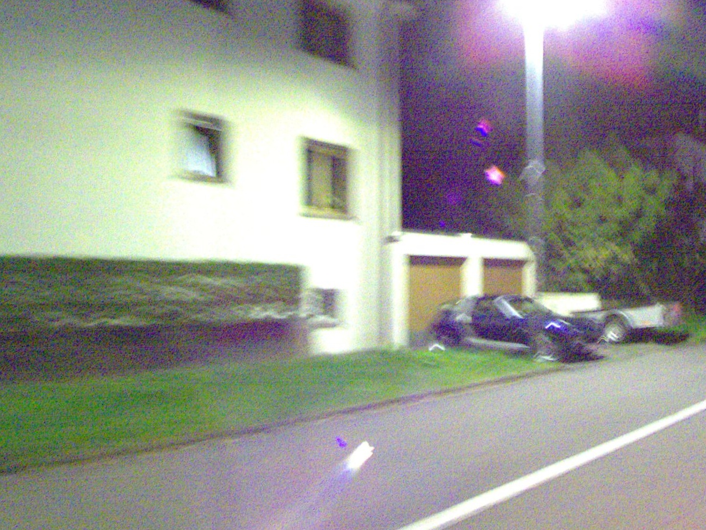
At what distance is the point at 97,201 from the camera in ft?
28.1

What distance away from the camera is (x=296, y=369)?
7.34m

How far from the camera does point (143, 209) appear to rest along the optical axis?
357 inches

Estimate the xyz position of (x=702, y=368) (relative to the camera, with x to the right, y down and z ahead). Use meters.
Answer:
(5.67, 1.61, 8.76)

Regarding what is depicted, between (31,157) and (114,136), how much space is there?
1130 millimetres

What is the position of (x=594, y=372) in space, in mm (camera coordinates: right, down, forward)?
(3644, 1555, 8299)

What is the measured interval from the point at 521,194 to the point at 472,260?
3.00 m

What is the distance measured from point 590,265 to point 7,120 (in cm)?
1255

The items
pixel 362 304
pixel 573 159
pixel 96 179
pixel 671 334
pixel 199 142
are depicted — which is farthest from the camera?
pixel 573 159

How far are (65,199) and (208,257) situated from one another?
7.20 feet

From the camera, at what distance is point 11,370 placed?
21.6 ft

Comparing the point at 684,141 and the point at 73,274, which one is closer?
the point at 73,274

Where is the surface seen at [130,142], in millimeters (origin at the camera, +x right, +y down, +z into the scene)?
(-3282, -1751, 9015)

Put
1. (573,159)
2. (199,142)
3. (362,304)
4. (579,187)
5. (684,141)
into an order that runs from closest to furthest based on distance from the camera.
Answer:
(199,142), (362,304), (579,187), (573,159), (684,141)

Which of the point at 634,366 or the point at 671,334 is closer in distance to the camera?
the point at 634,366

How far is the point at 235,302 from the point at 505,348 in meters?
4.44

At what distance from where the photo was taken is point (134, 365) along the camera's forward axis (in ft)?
24.1

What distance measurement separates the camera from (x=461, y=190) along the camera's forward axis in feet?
61.2

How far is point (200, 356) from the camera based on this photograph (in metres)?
7.87

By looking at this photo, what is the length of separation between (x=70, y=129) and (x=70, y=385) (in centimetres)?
358

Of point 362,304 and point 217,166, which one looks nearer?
point 217,166

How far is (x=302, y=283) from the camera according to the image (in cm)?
899

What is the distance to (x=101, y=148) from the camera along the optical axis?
8740 mm
